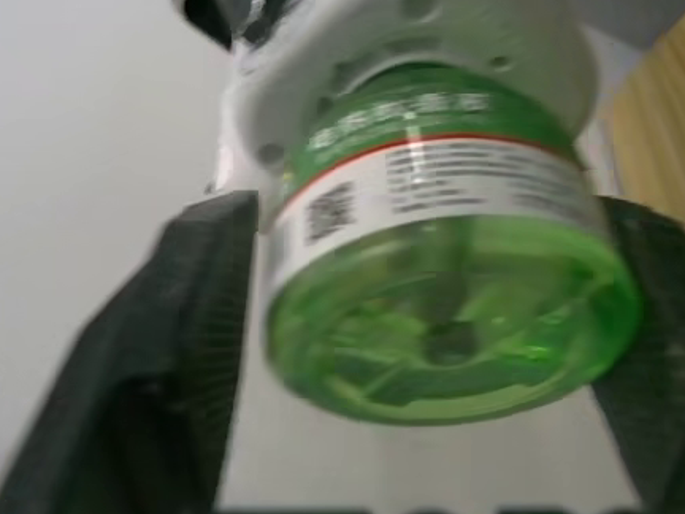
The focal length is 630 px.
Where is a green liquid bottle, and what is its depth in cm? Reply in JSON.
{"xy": [414, 305], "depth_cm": 7.5}
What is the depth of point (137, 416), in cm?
6.6
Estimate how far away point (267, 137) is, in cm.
10.4
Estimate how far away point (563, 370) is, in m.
0.08
